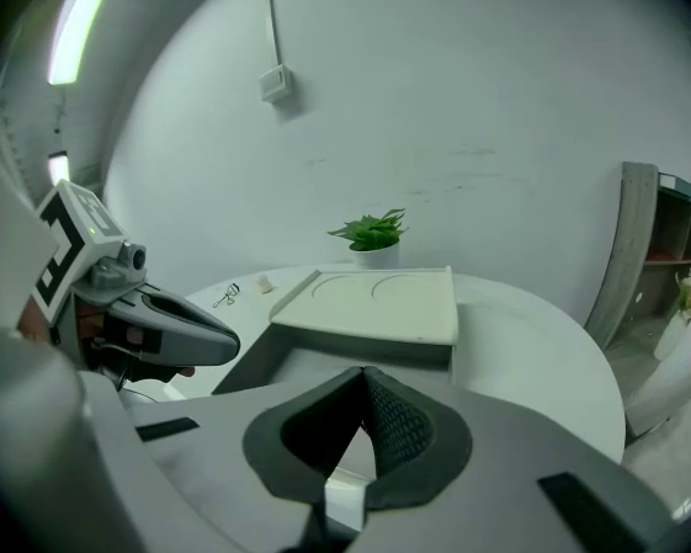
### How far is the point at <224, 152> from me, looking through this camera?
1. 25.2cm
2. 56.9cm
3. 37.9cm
2

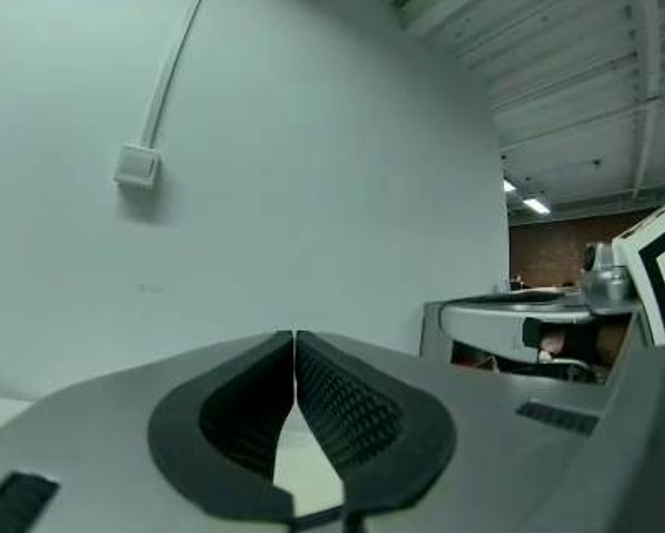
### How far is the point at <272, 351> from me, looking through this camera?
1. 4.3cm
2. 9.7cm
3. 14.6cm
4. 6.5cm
2

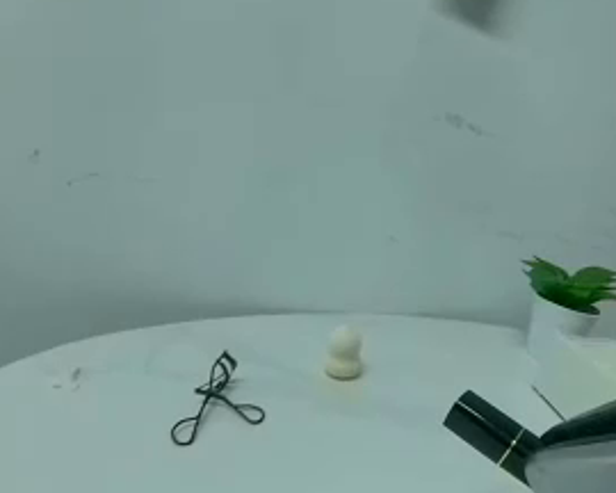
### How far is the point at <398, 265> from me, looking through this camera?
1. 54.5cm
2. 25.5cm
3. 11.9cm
1

